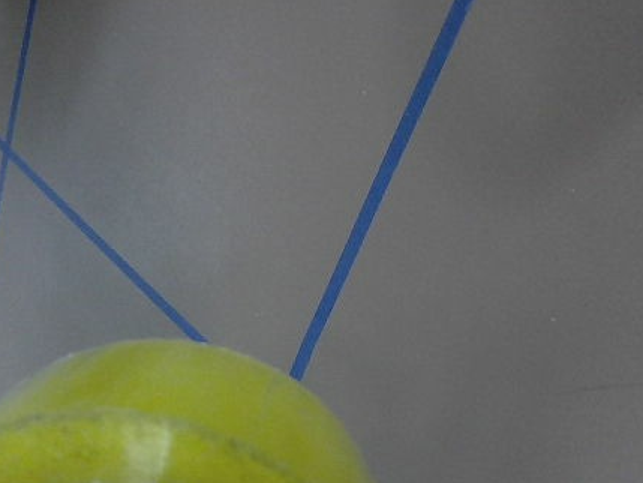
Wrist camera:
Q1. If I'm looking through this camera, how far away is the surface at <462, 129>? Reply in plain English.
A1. Roughly 36.2 cm.

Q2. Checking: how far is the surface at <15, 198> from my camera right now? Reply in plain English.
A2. Somewhere near 65.3 cm.

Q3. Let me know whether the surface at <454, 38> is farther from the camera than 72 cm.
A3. no

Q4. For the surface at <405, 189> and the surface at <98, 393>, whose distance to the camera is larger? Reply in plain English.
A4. The more distant is the surface at <405, 189>.

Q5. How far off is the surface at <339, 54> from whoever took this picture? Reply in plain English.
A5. The depth is 40.3 cm.

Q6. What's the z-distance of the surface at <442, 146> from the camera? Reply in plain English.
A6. 37.0 cm or so.

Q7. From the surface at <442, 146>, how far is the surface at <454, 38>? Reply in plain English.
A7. Straight line: 5.6 cm.

